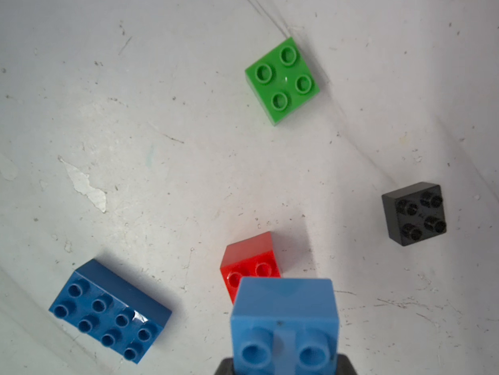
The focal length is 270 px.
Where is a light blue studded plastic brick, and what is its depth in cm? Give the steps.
Location: (284, 319)
Endpoints: (235, 370), (335, 370)
Apparent span = 335 − 235 = 100 px
Actual span ≈ 2.8 cm
Distance = focal length × actual span ÷ apparent span = 270 × 2.8 ÷ 100 = 7.6 cm
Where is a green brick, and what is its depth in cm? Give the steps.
Location: (279, 76)
Endpoints: (256, 96), (307, 66)
Apparent span = √((307 − 256)² + (96 − 66)²) = 59 px
Actual span ≈ 3.3 cm
Distance = focal length × actual span ÷ apparent span = 270 × 3.3 ÷ 59 = 15.1 cm
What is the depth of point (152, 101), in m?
0.167
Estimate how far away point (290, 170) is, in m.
0.183
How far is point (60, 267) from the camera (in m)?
0.183
